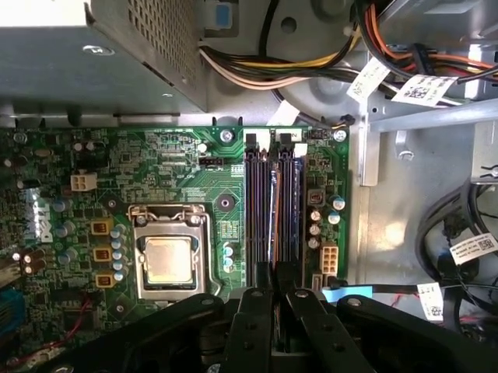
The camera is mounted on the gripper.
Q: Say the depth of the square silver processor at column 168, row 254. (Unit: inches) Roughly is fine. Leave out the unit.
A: 8
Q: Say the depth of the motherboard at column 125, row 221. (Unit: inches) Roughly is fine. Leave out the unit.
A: 8
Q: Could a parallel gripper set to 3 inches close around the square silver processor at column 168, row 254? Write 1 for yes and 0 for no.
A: 1
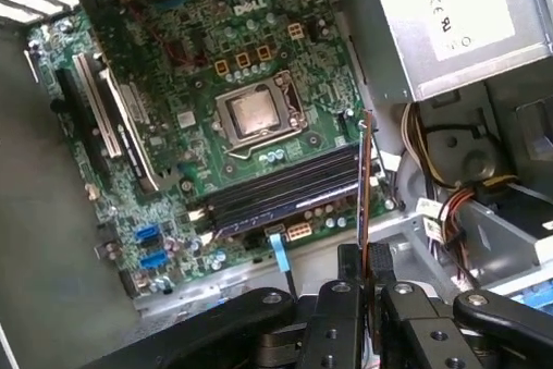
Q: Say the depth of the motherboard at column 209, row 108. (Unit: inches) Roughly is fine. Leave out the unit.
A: 14
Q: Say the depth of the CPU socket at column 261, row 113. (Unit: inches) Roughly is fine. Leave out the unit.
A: 14
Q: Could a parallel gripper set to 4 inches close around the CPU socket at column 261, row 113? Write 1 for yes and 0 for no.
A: 1
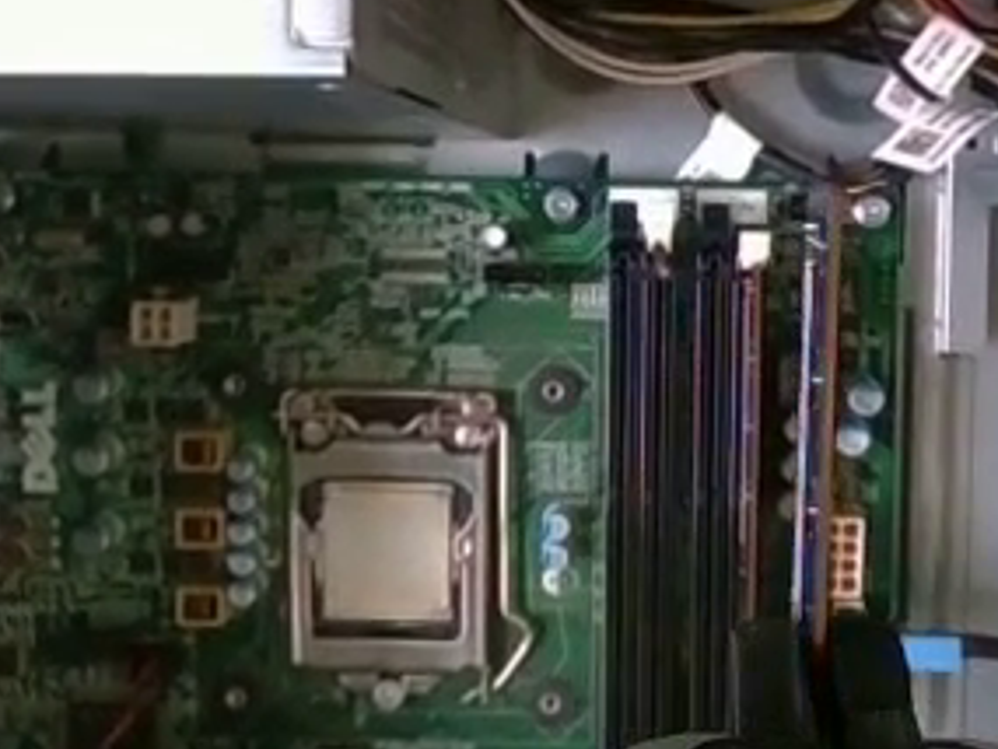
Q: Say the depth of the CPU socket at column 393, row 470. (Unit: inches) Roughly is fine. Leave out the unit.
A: 13
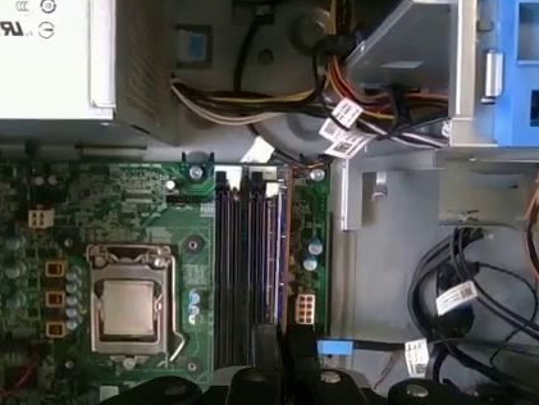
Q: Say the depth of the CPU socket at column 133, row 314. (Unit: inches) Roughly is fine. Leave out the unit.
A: 12
